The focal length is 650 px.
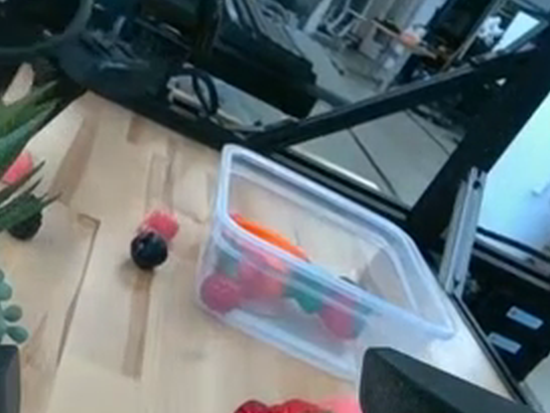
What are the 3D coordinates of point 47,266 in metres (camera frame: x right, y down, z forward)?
(-0.130, 0.034, 0.357)

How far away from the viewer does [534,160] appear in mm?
2935

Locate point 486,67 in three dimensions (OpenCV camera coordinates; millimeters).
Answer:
(193, -130, 685)

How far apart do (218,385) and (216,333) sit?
0.05 meters

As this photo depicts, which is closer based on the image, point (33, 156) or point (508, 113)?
point (33, 156)

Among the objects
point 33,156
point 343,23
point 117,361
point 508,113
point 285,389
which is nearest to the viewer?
point 117,361

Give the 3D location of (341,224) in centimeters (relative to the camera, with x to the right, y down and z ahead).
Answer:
(5.3, 1.6, 57.6)

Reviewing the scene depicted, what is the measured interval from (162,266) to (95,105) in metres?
0.26

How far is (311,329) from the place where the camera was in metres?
0.42

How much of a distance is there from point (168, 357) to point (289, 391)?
0.08 meters

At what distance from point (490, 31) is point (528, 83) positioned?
3043mm

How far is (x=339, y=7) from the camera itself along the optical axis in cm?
357.0

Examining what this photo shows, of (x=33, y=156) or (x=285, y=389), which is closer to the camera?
(x=285, y=389)

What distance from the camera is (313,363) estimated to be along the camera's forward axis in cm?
42.3

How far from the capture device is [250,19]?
833 millimetres

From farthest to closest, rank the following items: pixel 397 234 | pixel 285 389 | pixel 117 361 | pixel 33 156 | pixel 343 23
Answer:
pixel 343 23
pixel 397 234
pixel 33 156
pixel 285 389
pixel 117 361

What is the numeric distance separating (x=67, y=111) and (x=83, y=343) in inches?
12.21

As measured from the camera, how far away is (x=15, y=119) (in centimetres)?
22.3

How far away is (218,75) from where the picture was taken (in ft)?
2.71

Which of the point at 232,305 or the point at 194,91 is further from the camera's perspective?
the point at 194,91

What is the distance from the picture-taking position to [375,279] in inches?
22.12

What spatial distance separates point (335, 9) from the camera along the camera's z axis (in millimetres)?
3563

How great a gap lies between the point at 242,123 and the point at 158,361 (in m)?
0.43
